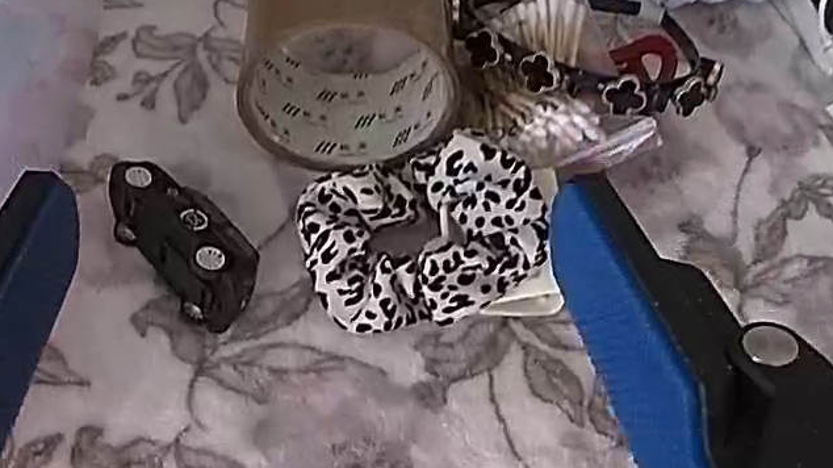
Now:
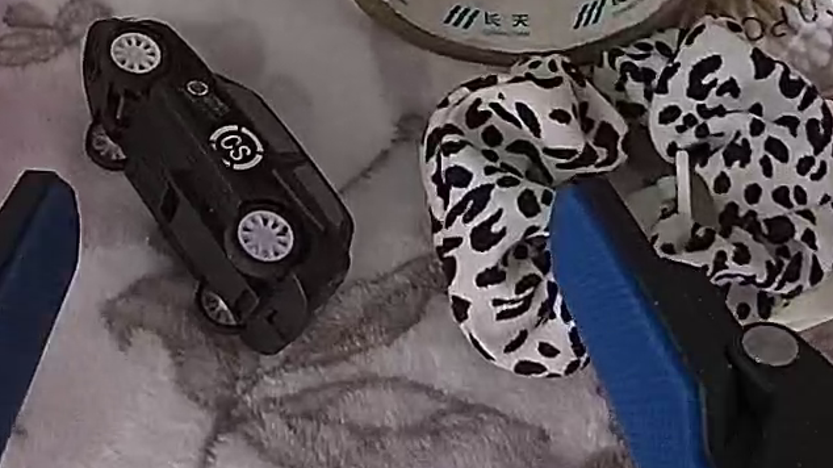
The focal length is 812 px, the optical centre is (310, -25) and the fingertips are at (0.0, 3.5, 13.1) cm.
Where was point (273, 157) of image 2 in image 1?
[213, 223]
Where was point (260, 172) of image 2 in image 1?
[207, 231]
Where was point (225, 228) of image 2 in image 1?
[189, 258]
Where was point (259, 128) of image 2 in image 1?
[206, 210]
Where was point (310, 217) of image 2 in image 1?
[234, 250]
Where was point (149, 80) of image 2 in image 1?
[146, 190]
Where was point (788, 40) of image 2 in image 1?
[519, 136]
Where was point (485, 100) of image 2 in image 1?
[326, 187]
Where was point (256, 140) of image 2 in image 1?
[204, 215]
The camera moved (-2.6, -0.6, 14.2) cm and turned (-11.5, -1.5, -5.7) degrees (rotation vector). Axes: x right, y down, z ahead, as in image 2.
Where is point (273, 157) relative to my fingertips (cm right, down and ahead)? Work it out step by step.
In image 1: (213, 223)
Lens distortion: too large to triangulate
Estimated depth: about 14.6 cm
Right of the camera = (x - centre x) * depth / focal length = (273 - 310) * 14.6 / 812 = -0.7 cm
Down from the camera = (y - centre y) * depth / focal length = (157 - (-25)) * 14.6 / 812 = 3.3 cm
From the fingertips = (right, down, depth) - fingertips = (-0.7, 3.3, 14.6) - (0.0, 3.5, 13.1) = (-0.7, -0.2, 1.5) cm
Would closing now pinch that exact spot? no
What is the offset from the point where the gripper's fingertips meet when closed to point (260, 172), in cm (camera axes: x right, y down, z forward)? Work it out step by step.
In image 1: (207, 231)
Lens distortion: too large to triangulate
Estimated depth: about 14.1 cm
Right of the camera = (x - centre x) * depth / focal length = (260 - 310) * 14.1 / 812 = -0.9 cm
Down from the camera = (y - centre y) * depth / focal length = (172 - (-25)) * 14.1 / 812 = 3.4 cm
From the fingertips = (right, down, depth) - fingertips = (-0.9, 3.4, 14.1) - (0.0, 3.5, 13.1) = (-0.9, -0.1, 1.0) cm
Would closing now pinch that exact spot? maybe
